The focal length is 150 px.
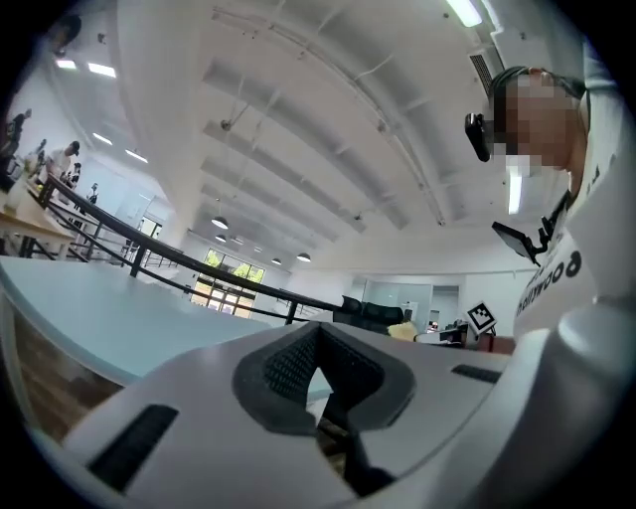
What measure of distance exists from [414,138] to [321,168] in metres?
1.92

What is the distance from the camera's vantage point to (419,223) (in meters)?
3.60

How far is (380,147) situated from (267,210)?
398.9 centimetres

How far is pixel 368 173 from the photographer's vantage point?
2.74 meters

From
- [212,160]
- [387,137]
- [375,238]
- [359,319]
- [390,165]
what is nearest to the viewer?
[359,319]

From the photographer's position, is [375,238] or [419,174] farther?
[375,238]

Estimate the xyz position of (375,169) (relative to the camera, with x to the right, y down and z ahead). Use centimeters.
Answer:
(109.9, -159.1, 259.7)

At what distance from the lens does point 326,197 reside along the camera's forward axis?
3.92 metres

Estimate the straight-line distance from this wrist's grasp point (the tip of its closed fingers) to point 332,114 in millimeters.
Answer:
2752

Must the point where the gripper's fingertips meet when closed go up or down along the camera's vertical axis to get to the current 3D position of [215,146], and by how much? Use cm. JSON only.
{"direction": "up", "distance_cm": 262.0}

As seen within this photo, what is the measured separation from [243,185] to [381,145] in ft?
12.13

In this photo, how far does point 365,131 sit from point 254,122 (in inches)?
79.44

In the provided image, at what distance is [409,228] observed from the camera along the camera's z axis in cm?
384.4

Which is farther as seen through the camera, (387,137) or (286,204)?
(286,204)

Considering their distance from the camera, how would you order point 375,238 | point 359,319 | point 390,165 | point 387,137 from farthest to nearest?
point 375,238
point 390,165
point 387,137
point 359,319

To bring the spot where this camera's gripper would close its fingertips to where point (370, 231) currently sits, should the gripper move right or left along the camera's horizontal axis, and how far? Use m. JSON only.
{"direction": "right", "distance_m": 1.704}

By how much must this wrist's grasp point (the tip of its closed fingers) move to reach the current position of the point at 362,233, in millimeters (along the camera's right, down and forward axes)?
(1474, -678, 4828)

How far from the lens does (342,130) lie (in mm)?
2044

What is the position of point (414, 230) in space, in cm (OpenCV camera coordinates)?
(267.2, -59.4, 372.5)

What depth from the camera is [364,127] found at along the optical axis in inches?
74.10

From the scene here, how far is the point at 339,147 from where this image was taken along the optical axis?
2.36 meters

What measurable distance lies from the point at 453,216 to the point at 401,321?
3.16m

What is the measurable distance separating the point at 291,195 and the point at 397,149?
301.5 centimetres

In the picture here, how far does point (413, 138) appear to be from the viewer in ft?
5.52

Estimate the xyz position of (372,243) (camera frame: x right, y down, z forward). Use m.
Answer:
(1.734, -0.274, 4.675)

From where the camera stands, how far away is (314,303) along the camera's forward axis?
1433 millimetres

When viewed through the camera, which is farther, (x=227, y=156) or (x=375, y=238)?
(x=375, y=238)
